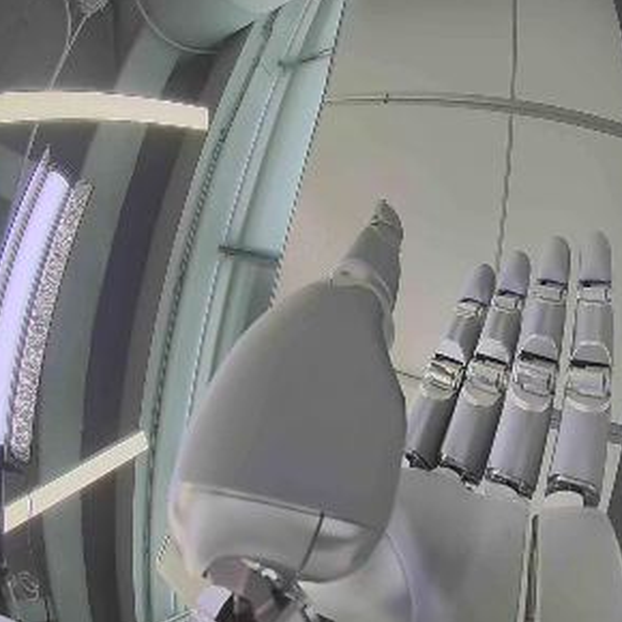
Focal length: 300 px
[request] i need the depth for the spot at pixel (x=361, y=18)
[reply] 1182 mm.
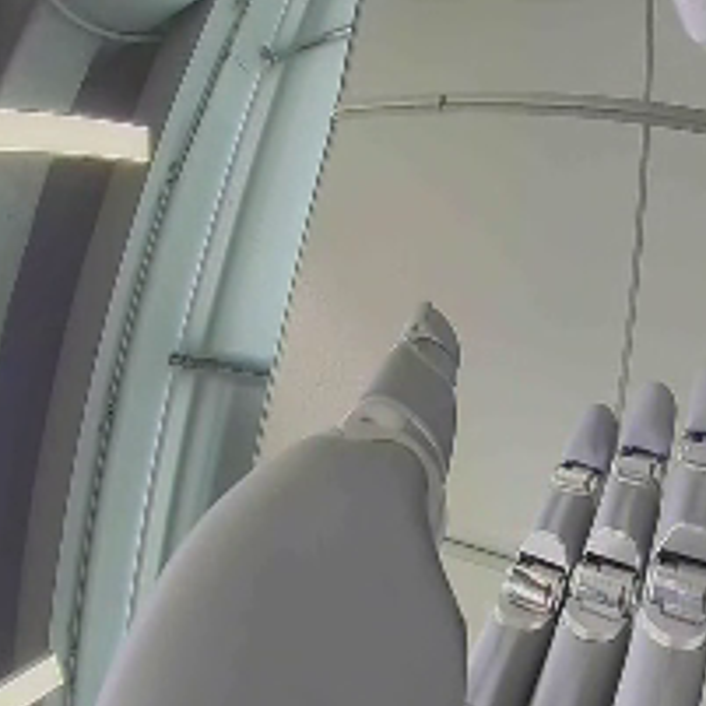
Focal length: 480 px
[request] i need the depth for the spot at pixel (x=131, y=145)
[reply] 1451 mm.
